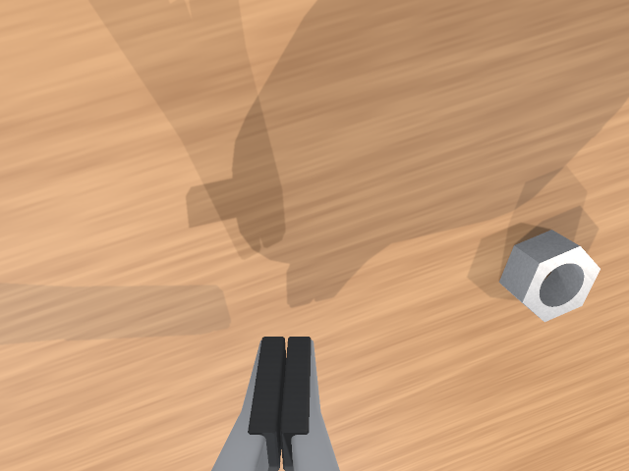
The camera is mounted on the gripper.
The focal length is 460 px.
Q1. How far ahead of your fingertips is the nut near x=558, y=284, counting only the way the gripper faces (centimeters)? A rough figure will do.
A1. 4 cm.

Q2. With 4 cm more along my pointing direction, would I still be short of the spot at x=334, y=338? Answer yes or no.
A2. No.

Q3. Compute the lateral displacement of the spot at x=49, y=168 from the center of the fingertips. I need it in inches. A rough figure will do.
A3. Left: 2 in.

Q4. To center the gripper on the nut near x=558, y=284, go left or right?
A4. Right.

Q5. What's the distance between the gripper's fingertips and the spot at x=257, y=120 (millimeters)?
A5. 66 mm.

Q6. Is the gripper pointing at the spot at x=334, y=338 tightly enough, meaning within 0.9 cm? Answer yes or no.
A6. No.

